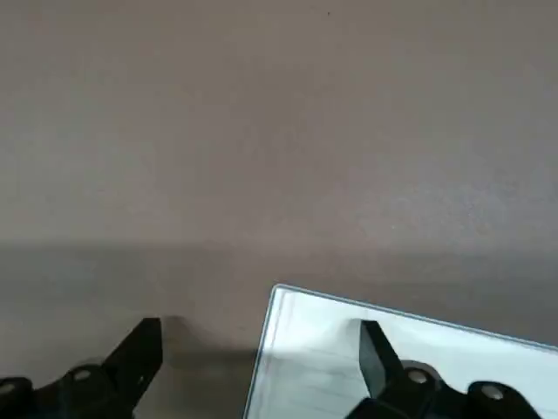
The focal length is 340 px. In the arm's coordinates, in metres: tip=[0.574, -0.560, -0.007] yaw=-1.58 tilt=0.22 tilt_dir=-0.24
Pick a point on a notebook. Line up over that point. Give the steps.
Notebook: pixel (307, 377)
Where the gripper would land: (262, 324)
Offset right in the image ≈ 0.019 m
Offset up in the image ≈ -0.021 m
Image right, in the arm's axes = (cos(yaw), sin(yaw)) = (cos(-1.58), sin(-1.58)) = (-0.009, -1.000)
Image up, in the arm's axes = (-sin(yaw), cos(yaw)) = (1.000, -0.009)
Move = offset right × image right + offset up × image up = 0.019 × (-0.009, -1.000) + (-0.021) × (1.000, -0.009) = (-0.021, -0.019) m
Target = tip + move = (0.574, -0.560) + (-0.021, -0.019) = (0.553, -0.579) m
Length of the move = √((-0.021)² + (-0.019)²) = 0.028 m
Lined up already (within 0.02 m)? 0.028 ≥ 0.02, so no
